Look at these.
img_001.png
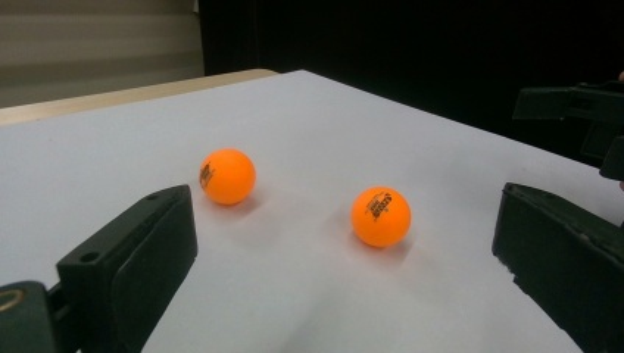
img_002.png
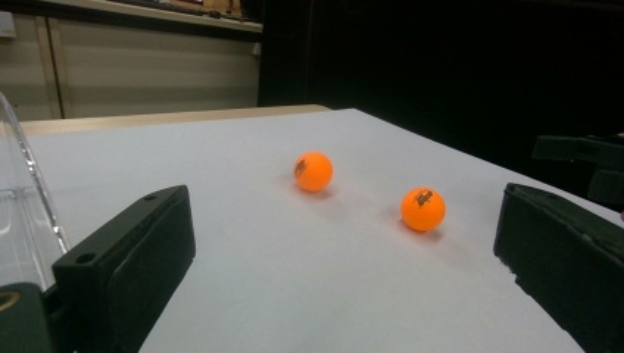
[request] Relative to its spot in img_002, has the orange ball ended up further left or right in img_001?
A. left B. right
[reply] A. left
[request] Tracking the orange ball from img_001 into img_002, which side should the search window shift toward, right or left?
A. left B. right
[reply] B. right
